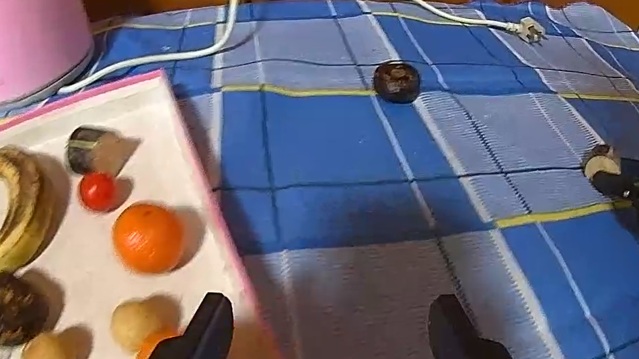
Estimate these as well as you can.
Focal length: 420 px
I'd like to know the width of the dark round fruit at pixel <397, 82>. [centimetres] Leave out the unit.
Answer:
4.0
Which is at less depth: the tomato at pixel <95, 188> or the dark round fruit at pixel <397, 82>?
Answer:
tomato
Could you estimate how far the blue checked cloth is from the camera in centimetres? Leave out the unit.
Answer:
25.9
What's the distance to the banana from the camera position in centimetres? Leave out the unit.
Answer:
19.3
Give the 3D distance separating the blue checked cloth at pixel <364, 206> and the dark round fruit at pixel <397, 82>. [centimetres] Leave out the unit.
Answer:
13.0
